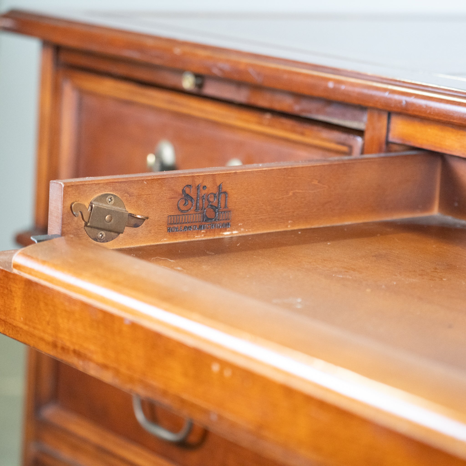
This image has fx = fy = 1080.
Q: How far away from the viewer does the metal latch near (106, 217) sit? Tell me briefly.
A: Depth: 31.3 in.
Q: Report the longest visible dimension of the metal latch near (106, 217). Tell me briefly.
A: around 2.1 in
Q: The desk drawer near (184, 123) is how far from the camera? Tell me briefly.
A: Approximately 49.1 in.
